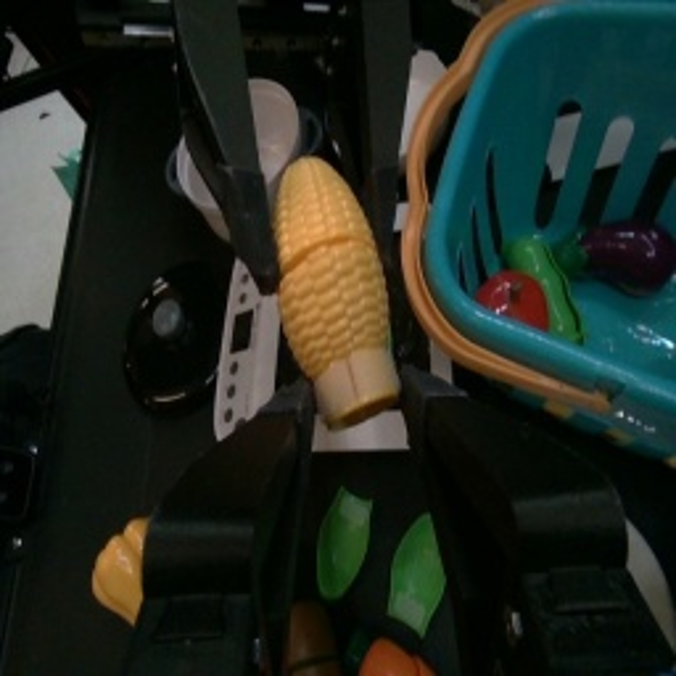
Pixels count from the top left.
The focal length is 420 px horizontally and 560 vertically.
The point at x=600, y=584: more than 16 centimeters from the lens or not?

no

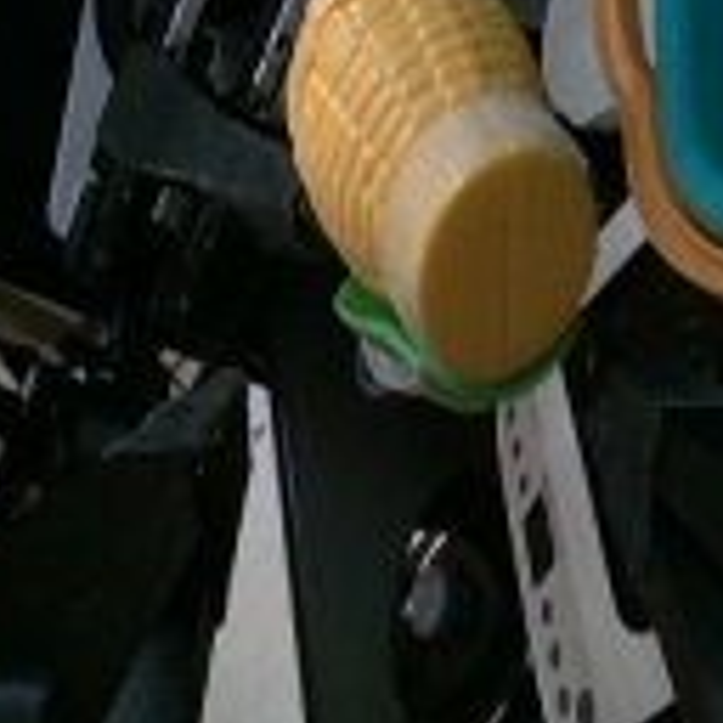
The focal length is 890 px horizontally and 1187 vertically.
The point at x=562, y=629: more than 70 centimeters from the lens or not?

no

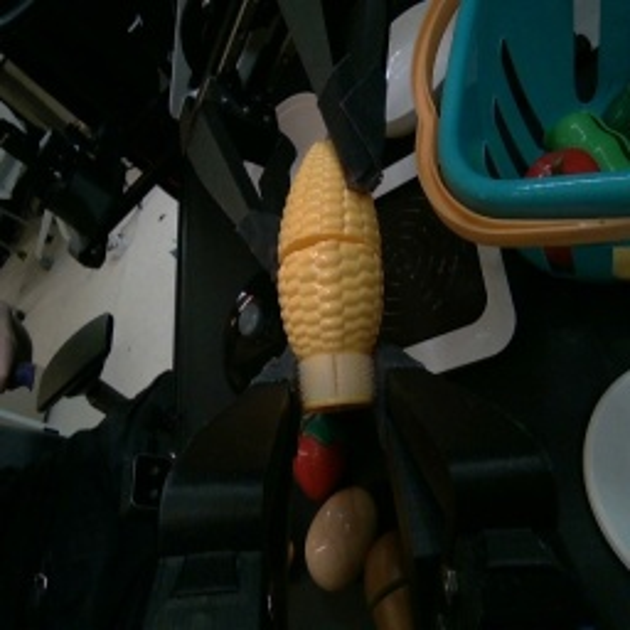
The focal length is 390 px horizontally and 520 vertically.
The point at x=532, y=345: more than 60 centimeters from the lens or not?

no

